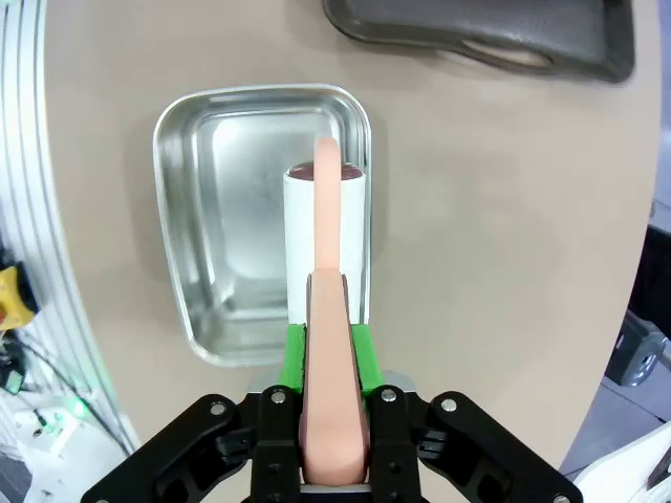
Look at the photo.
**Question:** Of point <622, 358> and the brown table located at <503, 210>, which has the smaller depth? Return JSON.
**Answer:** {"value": "brown table located at <503, 210>"}

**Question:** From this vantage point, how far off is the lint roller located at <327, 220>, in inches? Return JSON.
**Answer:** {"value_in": 6.3}

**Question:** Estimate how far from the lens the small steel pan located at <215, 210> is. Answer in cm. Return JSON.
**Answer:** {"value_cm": 27.3}

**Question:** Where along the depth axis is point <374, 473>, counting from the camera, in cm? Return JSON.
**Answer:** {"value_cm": 8.0}

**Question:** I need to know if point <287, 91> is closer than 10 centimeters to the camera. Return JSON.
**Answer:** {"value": false}

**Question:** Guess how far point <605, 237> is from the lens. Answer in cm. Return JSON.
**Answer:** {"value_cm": 32.8}

